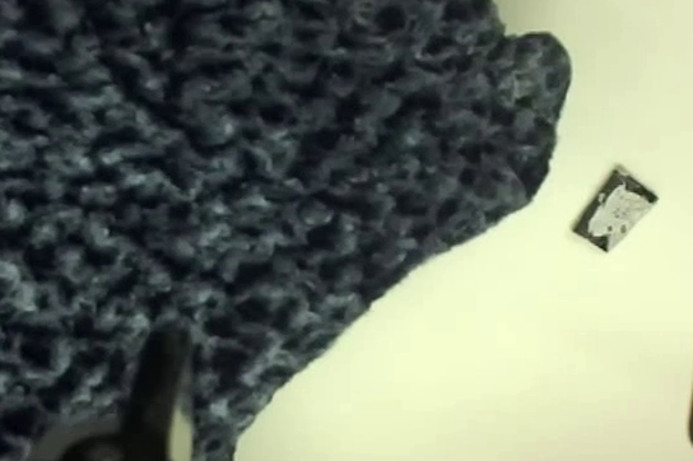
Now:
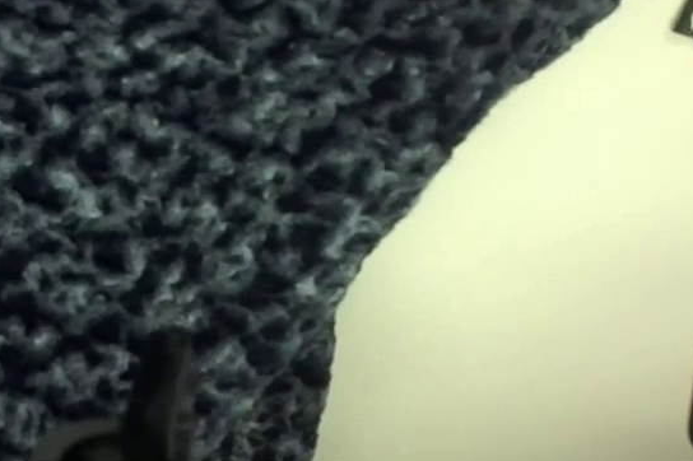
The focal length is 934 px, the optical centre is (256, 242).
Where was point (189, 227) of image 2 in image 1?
[119, 334]
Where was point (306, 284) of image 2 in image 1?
[219, 406]
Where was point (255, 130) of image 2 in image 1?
[197, 255]
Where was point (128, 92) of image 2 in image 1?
[85, 200]
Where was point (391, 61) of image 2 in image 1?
[330, 215]
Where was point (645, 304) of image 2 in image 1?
out of view
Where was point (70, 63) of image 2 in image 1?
[37, 164]
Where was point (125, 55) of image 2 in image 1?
[90, 166]
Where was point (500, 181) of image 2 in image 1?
[405, 340]
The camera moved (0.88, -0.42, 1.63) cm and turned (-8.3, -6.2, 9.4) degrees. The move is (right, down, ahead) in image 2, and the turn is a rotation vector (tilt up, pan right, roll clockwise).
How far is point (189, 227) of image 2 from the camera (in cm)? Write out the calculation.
Match in image 1: (119, 334)
Lens distortion: small
Without the rotation = (119, 334) rotated by (8.3, 6.2, -9.4) degrees = (227, 211)
Shift in x = 227 - 189 = 38 px
Pixels from centre = 227 - 256 = -29 px
Depth = (focal length * move right - pixels from centre * move ahead) / shift = (934 * 0.88 - (-29) * 1.63) / 38 = (821.92 - (-47.27)) / 38 = 869.19 / 38 = 22.9 cm
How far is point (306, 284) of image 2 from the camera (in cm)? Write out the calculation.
Match in image 1: (219, 406)
Lens distortion: small
Without the rotation = (219, 406) rotated by (8.3, 6.2, -9.4) degrees = (336, 265)
Shift in x = 336 - 306 = 30 px
Pixels from centre = 336 - 256 = 80 px
Depth = (focal length * move right - pixels from centre * move ahead) / shift = (934 * 0.88 - 80 * 1.63) / 30 = (821.92 - 130.4) / 30 = 691.52 / 30 = 23.1 cm
